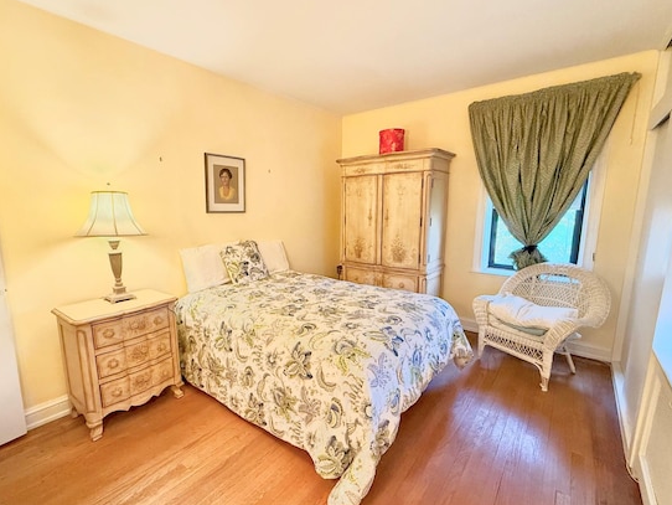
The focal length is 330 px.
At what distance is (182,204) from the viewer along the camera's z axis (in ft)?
8.76

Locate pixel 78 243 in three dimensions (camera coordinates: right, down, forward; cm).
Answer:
(-172, -6, 209)

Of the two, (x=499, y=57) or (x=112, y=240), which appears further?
(x=499, y=57)

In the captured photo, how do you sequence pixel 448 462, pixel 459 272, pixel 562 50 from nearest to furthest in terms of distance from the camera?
pixel 448 462 → pixel 562 50 → pixel 459 272

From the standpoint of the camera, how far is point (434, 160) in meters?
3.31

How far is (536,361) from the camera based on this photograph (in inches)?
103

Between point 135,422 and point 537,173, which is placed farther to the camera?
point 537,173

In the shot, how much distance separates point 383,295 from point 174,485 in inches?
67.1

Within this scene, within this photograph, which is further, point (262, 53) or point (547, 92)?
point (547, 92)

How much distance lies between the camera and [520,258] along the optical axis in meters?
3.24

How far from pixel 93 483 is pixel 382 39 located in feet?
10.4

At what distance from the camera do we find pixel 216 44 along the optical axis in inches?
92.4

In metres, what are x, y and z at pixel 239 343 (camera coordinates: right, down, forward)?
(-0.61, 0.57, 2.02)

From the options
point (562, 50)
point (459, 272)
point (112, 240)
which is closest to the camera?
point (112, 240)

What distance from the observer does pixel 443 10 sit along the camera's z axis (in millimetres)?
2055

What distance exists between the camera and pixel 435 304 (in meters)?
2.38

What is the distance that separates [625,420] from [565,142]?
2.14 m

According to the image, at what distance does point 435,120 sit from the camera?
12.0 feet

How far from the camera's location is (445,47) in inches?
99.5

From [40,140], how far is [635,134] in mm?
4284

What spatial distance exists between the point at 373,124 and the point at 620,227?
8.60ft

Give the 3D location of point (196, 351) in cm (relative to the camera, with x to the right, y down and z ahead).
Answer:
(-102, 72, 231)

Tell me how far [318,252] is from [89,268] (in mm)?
2439
